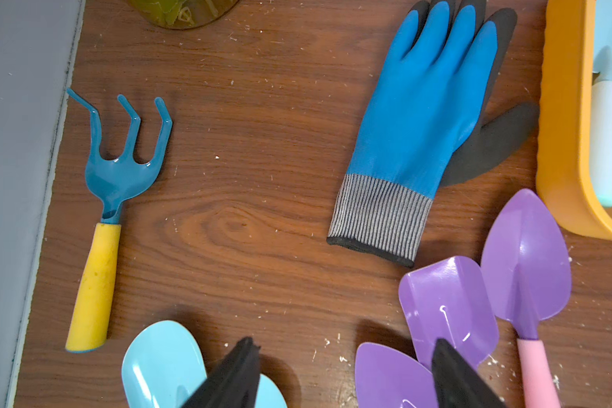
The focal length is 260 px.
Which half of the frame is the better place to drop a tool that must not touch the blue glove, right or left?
Left
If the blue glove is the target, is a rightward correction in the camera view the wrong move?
No
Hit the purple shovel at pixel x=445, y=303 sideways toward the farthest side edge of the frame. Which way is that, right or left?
Left
